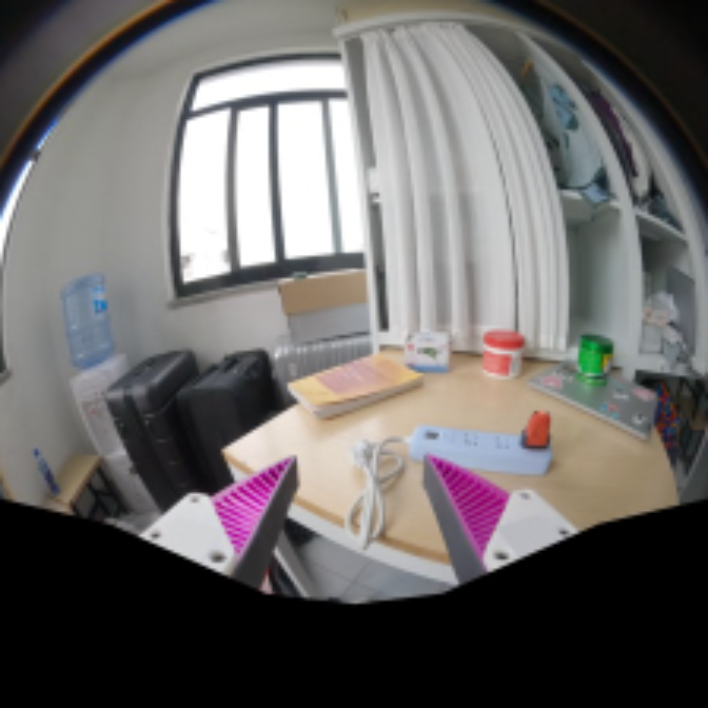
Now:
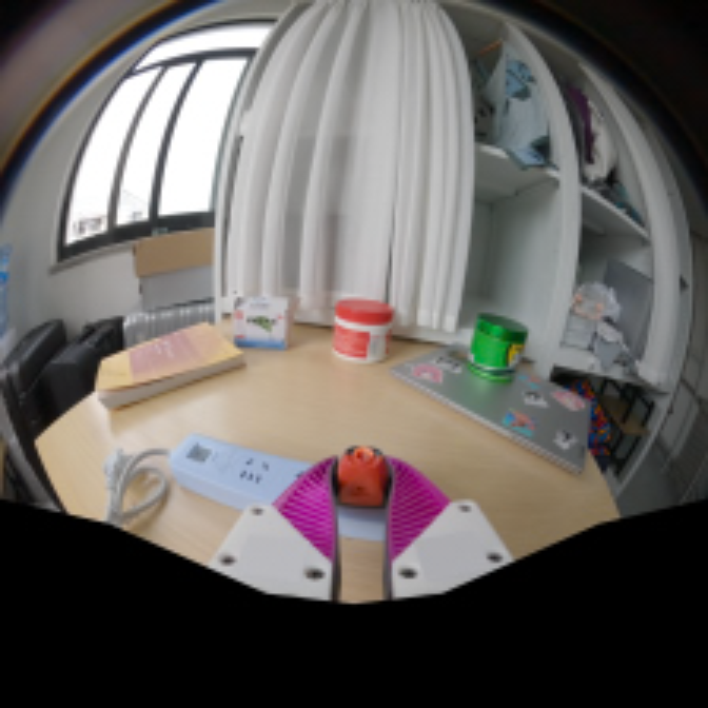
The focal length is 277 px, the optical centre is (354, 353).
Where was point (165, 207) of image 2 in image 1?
[289, 250]
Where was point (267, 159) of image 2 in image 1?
[409, 218]
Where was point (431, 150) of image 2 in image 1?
[532, 204]
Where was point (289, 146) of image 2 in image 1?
[424, 207]
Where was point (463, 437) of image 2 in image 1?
[577, 421]
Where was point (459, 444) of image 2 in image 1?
[576, 425]
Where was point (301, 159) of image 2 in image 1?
[436, 217]
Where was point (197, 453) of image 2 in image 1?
[430, 435]
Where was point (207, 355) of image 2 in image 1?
[393, 377]
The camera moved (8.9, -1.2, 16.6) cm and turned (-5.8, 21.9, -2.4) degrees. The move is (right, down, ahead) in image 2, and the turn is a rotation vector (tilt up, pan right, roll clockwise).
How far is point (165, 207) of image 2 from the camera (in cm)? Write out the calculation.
Match in image 1: (289, 250)
Lens distortion: too large to triangulate
Estimated depth ~ 88.3 cm
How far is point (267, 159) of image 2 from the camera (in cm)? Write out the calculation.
Match in image 1: (409, 218)
Lens distortion: too large to triangulate
Estimated depth ~ 42.5 cm
